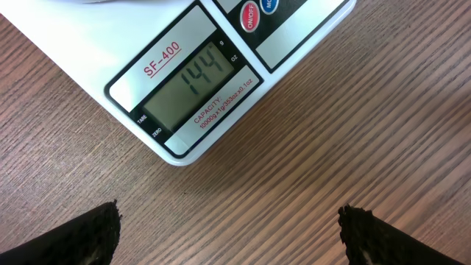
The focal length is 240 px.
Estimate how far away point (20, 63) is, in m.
0.133
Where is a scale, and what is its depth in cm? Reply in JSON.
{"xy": [177, 61], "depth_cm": 12.5}
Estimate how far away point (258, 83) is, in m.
0.137
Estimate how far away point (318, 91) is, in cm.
16.1
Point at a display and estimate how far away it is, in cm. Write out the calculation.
Location: (192, 85)
Opposite edges: (156, 119), (223, 55)
Size in the image = √((223 - 156)² + (119 - 55)²) = 93 px
True size ≈ 5.0 cm
Depth = focal length × true size / size in the image = 240 × 5.0 / 93 = 12.9 cm
